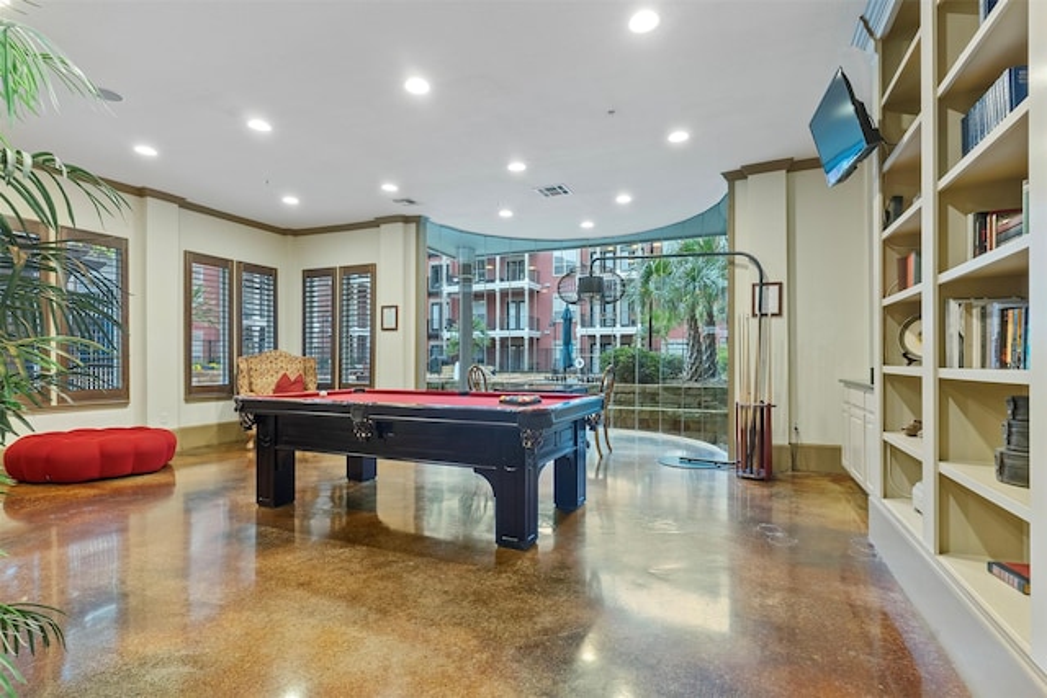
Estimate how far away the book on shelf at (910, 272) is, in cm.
312.3
